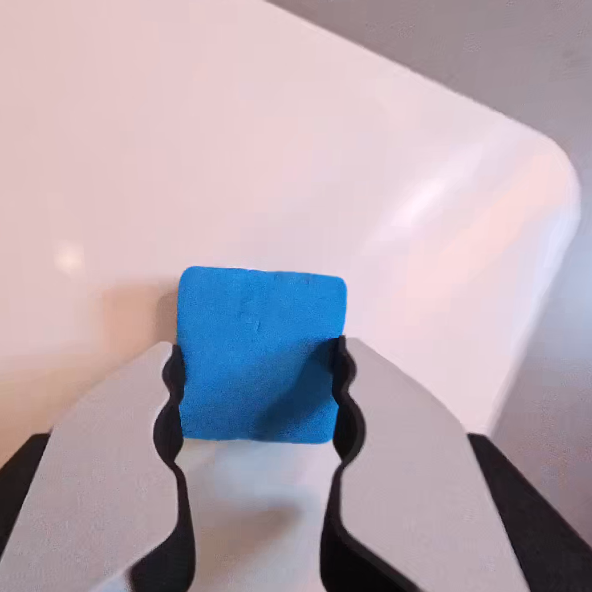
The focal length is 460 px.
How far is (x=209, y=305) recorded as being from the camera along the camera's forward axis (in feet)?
0.429

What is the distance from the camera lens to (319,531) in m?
0.151

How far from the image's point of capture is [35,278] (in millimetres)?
144

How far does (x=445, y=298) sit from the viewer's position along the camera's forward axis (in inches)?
6.54

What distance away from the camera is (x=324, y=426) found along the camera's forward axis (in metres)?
0.134

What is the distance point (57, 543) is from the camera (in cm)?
6.1

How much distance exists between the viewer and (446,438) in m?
0.090

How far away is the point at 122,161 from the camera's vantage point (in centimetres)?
15.2
